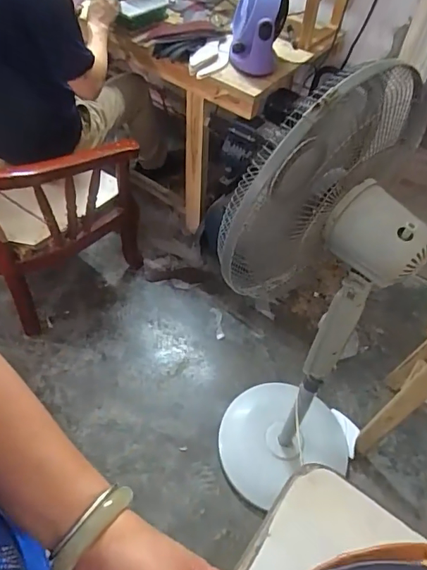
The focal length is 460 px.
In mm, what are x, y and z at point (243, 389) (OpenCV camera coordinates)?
(99, 341, 1556)

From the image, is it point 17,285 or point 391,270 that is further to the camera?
point 17,285

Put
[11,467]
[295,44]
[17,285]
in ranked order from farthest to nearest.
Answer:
1. [295,44]
2. [17,285]
3. [11,467]

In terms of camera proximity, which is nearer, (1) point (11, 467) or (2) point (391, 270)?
(1) point (11, 467)

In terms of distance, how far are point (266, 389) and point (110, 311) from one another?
630mm

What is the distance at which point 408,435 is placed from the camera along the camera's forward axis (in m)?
1.463

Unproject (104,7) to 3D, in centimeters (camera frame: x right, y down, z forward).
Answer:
(-34.8, -88.7, 143.0)

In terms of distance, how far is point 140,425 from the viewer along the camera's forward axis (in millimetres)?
1451

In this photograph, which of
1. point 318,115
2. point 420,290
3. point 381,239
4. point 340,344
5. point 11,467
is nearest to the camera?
point 11,467

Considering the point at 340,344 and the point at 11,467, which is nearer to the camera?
the point at 11,467

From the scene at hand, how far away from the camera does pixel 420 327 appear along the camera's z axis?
179.2 centimetres

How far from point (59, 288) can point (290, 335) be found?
0.884m

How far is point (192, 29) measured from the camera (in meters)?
1.517

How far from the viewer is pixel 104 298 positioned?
1778 mm

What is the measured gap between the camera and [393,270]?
67.8cm

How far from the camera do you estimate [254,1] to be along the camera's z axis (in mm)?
1287

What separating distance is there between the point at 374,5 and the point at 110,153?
110.9 cm

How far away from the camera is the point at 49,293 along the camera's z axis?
174.9cm

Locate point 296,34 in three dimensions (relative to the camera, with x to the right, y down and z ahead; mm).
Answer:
(302, -909, 1628)

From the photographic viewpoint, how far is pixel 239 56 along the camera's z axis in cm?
144.2

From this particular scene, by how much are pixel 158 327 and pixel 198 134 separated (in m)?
0.711

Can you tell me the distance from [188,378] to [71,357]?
0.394 meters

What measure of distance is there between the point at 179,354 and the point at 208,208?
0.581 metres
